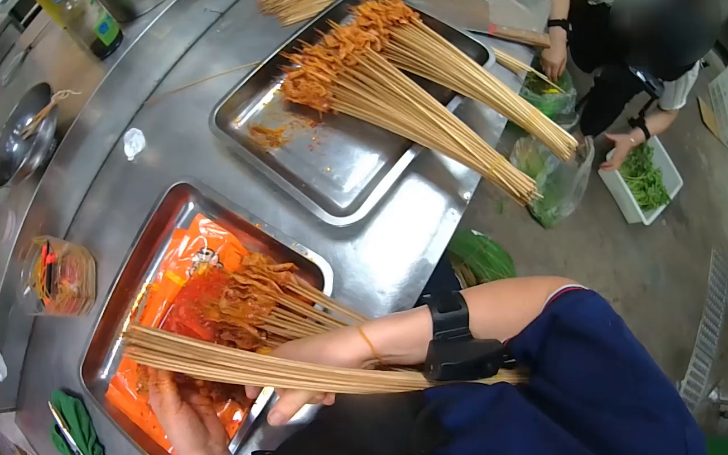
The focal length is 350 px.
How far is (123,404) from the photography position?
390 mm

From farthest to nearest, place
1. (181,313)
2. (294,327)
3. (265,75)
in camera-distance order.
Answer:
1. (265,75)
2. (181,313)
3. (294,327)

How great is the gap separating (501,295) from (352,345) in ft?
0.47

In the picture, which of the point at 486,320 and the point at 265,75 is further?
the point at 265,75

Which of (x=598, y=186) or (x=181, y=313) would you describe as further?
(x=598, y=186)

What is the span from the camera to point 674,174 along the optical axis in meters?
1.00

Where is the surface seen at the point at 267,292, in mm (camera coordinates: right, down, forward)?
(-114, 76, 393)

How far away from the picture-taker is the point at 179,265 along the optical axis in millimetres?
444

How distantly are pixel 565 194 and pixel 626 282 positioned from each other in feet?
1.56

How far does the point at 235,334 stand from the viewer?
15.47 inches

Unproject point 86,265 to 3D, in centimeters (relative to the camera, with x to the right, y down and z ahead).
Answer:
(-46.0, 5.5, 43.2)

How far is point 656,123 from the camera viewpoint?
0.77m

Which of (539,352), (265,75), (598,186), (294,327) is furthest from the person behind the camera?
(598,186)

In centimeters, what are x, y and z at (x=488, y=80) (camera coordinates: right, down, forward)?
(16.8, -20.2, 41.6)

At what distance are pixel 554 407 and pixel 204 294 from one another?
44.2 centimetres

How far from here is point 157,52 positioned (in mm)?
496

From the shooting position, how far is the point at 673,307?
41.08 inches

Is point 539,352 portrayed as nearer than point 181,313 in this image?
Yes

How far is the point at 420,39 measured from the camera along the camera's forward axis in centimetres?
44.7

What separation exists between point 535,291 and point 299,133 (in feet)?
1.27

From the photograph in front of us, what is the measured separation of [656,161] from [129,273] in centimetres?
172.5

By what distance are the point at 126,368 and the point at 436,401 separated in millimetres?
473

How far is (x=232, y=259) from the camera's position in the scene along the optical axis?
0.44 m
